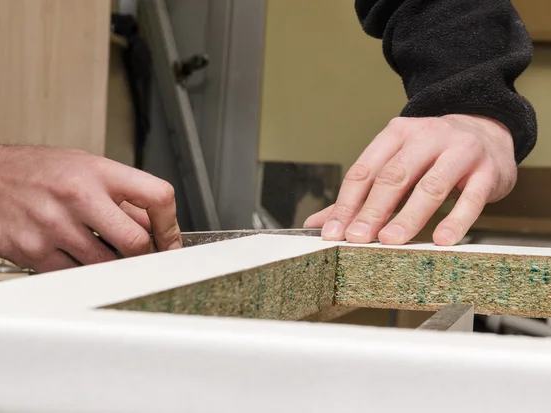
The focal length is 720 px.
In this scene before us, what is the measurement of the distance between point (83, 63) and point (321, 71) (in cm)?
90

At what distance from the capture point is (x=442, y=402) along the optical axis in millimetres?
211

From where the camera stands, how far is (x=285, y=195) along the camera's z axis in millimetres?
2490

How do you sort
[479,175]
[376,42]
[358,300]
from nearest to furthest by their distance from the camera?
[358,300] → [479,175] → [376,42]

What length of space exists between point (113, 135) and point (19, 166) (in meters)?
1.75

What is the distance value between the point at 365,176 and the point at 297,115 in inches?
69.3

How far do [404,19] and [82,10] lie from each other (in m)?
1.05

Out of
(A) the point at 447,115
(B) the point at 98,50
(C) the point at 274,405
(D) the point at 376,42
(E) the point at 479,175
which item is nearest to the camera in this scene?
(C) the point at 274,405

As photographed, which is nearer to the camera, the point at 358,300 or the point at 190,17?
the point at 358,300

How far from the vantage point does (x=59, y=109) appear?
1.92m

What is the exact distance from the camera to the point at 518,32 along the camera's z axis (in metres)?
1.10

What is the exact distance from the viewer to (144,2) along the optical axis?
2.67 metres

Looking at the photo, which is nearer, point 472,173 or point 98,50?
point 472,173

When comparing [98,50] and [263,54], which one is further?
[263,54]

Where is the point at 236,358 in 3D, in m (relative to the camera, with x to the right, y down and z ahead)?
(-0.01, 0.05, 0.22)

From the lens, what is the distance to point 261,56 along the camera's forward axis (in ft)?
8.34

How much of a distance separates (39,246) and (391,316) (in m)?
0.59

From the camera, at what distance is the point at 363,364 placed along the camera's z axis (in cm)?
22

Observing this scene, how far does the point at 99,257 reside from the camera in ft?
2.40

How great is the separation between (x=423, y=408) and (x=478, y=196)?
63 centimetres

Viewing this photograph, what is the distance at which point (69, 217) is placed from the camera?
732mm

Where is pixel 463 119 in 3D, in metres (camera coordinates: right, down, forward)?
(0.26, -0.12, 0.99)

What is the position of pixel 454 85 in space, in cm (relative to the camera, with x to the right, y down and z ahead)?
(25, -17, 99)
